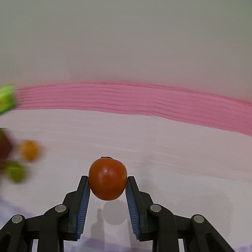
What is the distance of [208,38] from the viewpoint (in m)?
0.302

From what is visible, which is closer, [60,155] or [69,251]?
[69,251]

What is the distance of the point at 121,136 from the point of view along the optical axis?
10.49 inches

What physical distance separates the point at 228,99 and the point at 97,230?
0.476 m

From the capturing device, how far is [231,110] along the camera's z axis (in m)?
0.339

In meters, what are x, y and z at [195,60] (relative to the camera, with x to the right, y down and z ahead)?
(0.199, -0.186, 0.352)

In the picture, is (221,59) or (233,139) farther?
(221,59)

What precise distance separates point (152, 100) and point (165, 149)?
0.502ft

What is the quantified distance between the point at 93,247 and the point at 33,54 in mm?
546

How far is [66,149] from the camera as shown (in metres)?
0.243

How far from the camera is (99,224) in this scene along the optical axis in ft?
0.493

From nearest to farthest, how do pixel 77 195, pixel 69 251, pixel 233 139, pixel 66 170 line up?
pixel 77 195
pixel 69 251
pixel 66 170
pixel 233 139

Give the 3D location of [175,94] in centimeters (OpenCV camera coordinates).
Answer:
(13.6, -8.7, 38.3)

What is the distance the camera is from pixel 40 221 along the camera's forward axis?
5.9cm

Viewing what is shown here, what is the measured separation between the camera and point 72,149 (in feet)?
0.797

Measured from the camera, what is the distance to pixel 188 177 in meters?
0.201

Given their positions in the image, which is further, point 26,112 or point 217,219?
point 26,112

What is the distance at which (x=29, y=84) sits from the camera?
466mm

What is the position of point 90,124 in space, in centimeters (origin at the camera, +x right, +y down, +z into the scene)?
(-7.2, -0.4, 29.4)

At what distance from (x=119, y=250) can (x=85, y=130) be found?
0.720ft

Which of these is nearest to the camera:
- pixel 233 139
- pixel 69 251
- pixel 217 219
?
pixel 69 251

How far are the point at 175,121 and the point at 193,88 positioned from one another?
0.178 metres

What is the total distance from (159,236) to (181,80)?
1.368 ft
